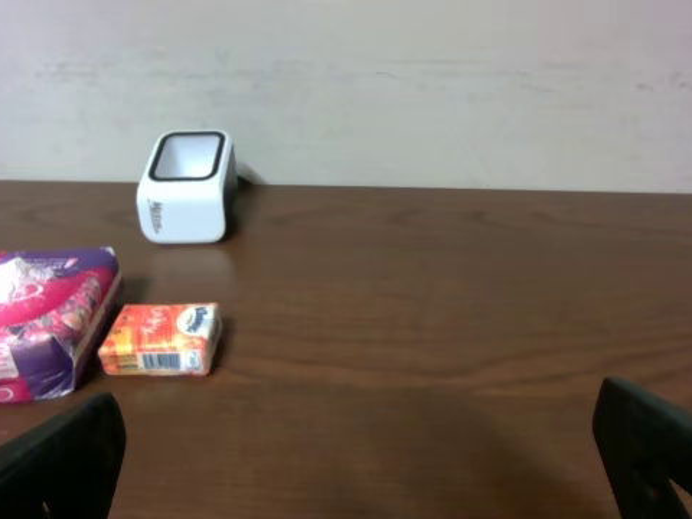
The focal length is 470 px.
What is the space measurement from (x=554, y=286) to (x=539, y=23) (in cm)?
28.4

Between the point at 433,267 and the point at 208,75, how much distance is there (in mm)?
350

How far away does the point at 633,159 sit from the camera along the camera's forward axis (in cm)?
55.1

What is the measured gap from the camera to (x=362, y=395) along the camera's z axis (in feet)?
1.02

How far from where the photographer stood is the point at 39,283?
318 mm

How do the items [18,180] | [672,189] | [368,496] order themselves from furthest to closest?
[18,180] > [672,189] > [368,496]

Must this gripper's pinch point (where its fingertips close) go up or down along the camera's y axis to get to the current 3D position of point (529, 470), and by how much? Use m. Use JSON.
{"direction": "down", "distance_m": 0.084}

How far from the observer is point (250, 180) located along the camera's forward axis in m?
0.62

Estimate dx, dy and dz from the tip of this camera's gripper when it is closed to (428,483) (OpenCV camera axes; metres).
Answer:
(0.045, 0.089, 0.161)

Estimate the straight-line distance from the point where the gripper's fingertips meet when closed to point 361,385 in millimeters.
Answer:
229

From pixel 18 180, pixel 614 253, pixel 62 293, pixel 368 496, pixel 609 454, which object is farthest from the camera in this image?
pixel 18 180

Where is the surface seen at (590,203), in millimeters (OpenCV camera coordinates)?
(289, -66, 548)

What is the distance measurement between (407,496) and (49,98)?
24.48 inches

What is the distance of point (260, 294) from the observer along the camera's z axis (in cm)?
40.8

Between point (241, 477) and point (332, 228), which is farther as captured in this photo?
point (332, 228)

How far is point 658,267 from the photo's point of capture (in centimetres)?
43.2

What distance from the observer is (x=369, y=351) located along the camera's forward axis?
1.137 feet

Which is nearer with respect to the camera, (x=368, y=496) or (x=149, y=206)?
(x=368, y=496)

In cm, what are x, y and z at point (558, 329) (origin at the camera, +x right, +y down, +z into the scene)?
(16.5, 5.4, 36.1)

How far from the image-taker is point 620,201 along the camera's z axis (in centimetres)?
55.0

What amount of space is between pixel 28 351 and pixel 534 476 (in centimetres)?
30.2

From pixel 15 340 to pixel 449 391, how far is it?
10.63 inches

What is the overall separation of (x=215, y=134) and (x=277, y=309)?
231 mm

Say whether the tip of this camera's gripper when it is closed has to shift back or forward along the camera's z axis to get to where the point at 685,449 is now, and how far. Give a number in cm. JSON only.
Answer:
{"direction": "back", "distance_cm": 2.6}

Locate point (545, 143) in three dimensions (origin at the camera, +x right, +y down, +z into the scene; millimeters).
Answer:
(238, -138, 552)

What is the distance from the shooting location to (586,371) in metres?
0.32

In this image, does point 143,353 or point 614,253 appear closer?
point 143,353
